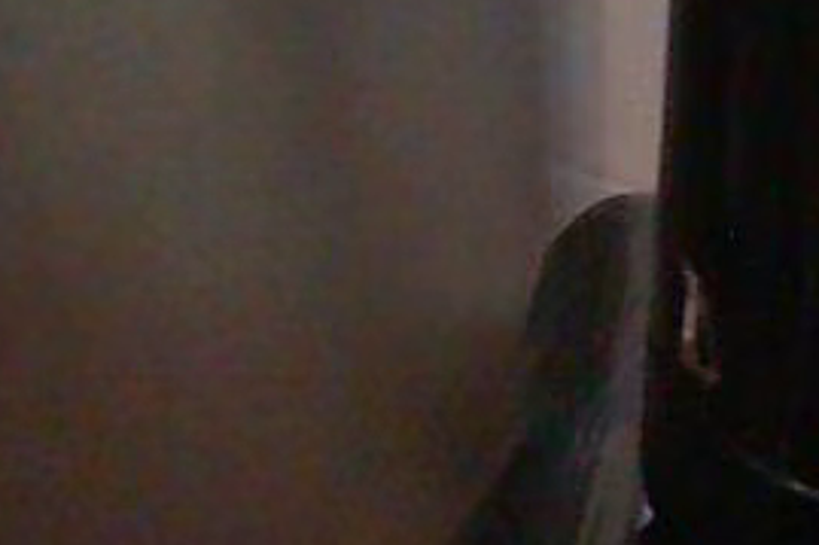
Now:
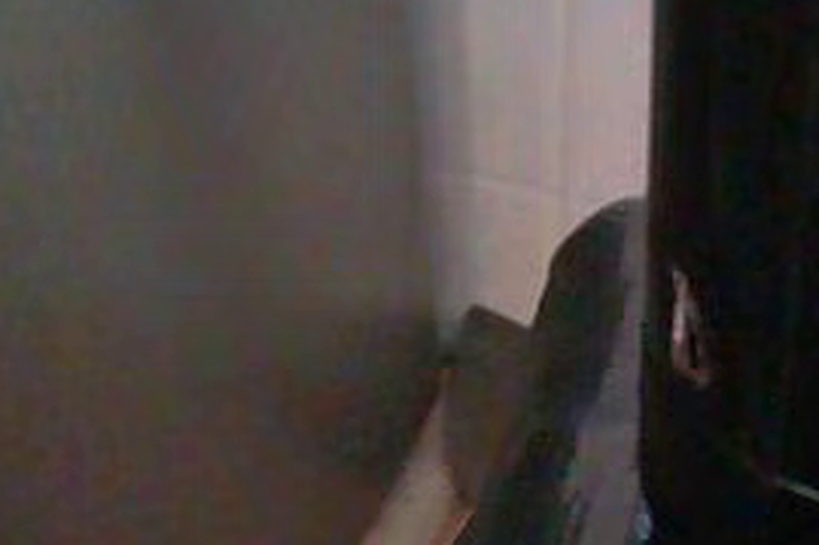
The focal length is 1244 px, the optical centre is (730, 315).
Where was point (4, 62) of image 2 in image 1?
[49, 9]
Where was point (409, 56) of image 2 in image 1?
[541, 44]
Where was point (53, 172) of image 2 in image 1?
[104, 134]
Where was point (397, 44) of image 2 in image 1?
[528, 29]
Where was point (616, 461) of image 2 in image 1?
on the gripper
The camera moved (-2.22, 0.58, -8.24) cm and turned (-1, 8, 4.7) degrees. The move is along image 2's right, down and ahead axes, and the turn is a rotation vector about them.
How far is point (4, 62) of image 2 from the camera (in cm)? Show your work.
In image 1: (49, 9)
Lens distortion: small
With the camera's turn undone = (49, 9) rotated by (1, -8, -4.7) degrees = (-228, 26)
Parallax in x = -228 − 4 = -232 px
Pixels from centre = -228 − 730 = -958 px
Depth = (focal length × move right − pixels from centre × move ahead) / parallax = (1244 × (-2.22) − (-958) × (-8.24)) / (-232) = (-2761.68 − 7893.92) / (-232) = -10655.6 / (-232) = 45.9 cm
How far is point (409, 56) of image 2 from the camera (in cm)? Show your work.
In image 1: (541, 44)
Lens distortion: small
With the camera's turn undone = (541, 44) rotated by (1, -8, -4.7) degrees = (334, 36)
Parallax in x = 334 − 409 = -75 px
Pixels from centre = 334 − 730 = -396 px
Depth = (focal length × move right − pixels from centre × move ahead) / parallax = (1244 × (-2.22) − (-396) × (-8.24)) / (-75) = (-2761.68 − 3263.04) / (-75) = -6024.72 / (-75) = 80.3 cm
